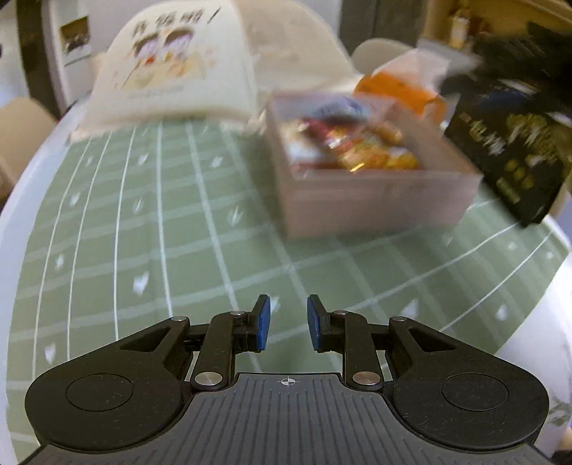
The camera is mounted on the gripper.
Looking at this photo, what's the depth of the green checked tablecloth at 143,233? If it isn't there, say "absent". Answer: approx. 230 millimetres
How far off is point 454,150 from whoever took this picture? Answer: approx. 248 millimetres
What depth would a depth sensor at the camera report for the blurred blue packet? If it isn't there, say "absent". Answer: approx. 341 millimetres
